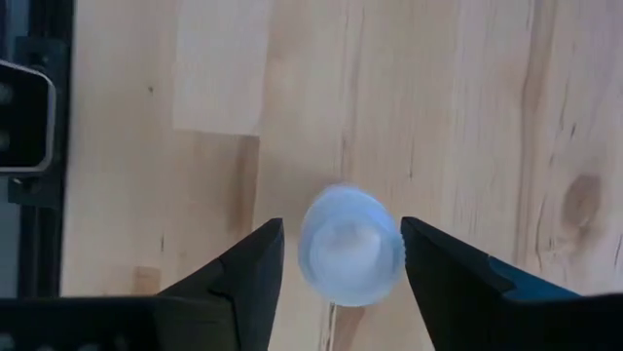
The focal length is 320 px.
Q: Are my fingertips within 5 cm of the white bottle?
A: yes
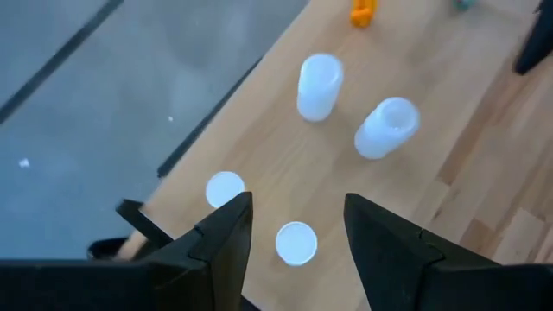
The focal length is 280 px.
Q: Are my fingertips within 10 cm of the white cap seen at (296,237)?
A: yes
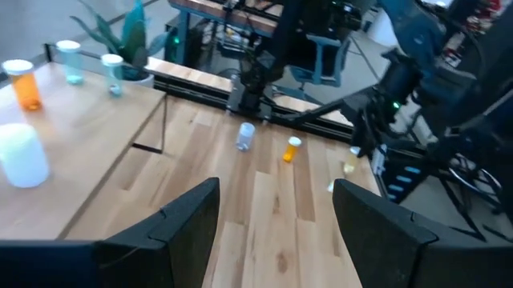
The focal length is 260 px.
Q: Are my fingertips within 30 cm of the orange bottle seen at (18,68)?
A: no
